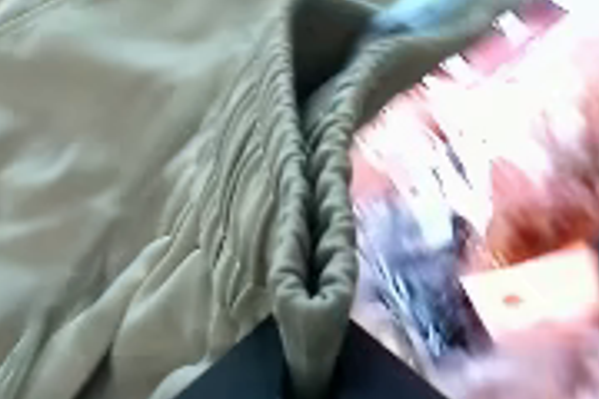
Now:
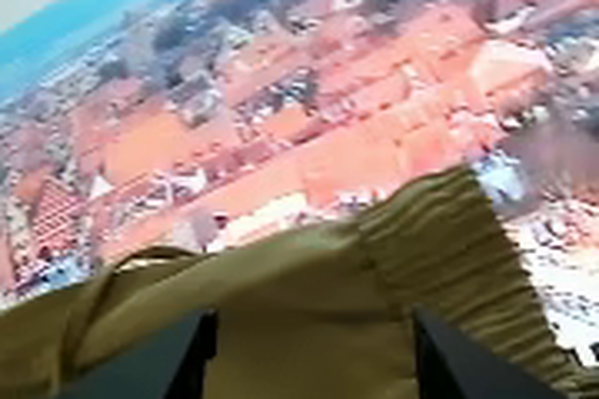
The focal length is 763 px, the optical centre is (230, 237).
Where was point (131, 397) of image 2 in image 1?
on the gripper
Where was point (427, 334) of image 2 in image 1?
on the gripper
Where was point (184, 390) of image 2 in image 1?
on the gripper
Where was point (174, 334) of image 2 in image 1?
on the gripper
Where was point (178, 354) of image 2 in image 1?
on the gripper
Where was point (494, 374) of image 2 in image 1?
on the gripper
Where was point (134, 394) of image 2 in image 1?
on the gripper
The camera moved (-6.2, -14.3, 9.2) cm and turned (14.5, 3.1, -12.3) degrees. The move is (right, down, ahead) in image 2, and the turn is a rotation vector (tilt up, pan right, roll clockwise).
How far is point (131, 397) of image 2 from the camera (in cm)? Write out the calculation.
Same point in image 1: it moves with the camera, so can't triangulate
Estimated depth ≈ 12.1 cm
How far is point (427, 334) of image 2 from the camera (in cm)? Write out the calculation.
Same point in image 1: it moves with the camera, so can't triangulate
Estimated depth ≈ 14.9 cm
